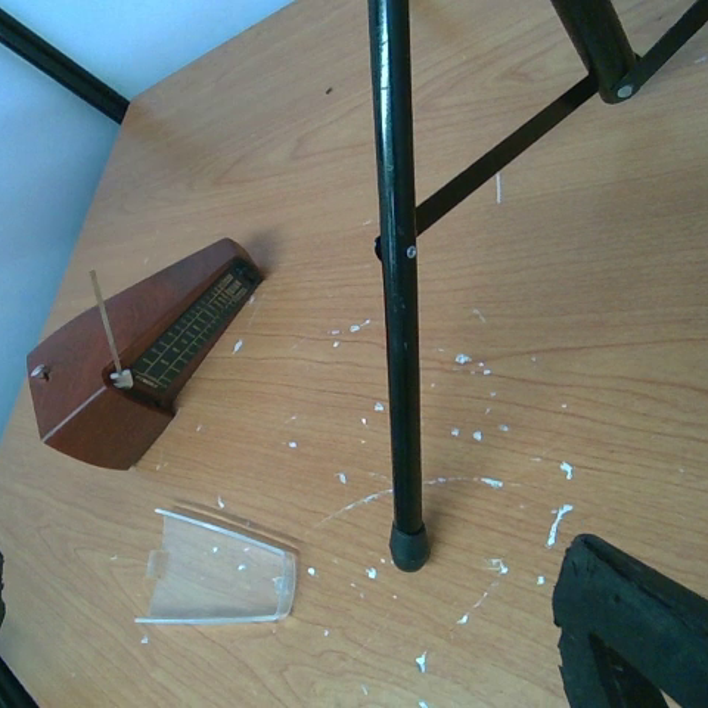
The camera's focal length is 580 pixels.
finger-to-black frame post seen at <390, 59> gap (cm):
16.0
